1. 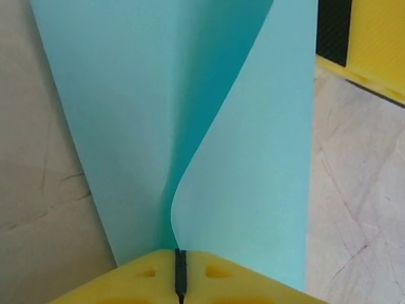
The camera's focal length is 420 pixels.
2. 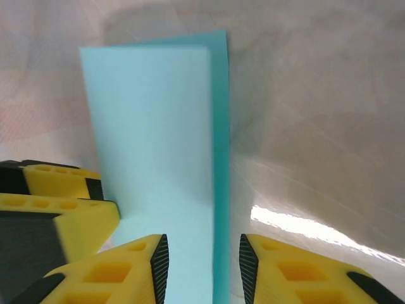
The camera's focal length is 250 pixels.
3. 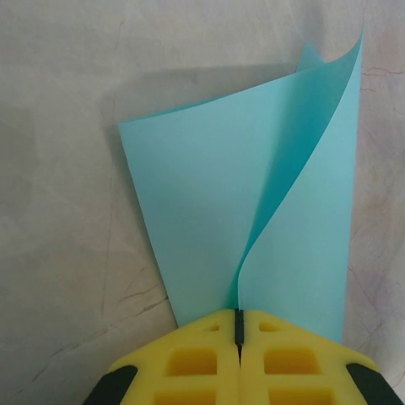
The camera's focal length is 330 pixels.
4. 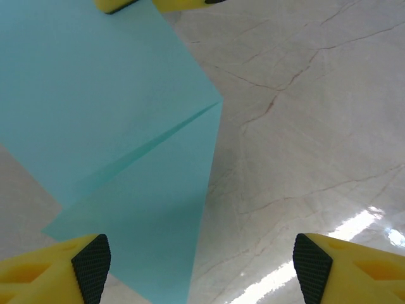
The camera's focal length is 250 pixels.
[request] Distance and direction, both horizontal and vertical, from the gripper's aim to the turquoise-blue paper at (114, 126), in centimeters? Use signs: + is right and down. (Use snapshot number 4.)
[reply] -5.3, -1.9
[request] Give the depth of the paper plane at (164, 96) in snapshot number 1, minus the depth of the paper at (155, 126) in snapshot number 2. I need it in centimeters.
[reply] -4.4
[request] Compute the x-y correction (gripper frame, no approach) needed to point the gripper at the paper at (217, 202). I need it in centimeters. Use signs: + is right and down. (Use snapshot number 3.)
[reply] -0.6, -3.6
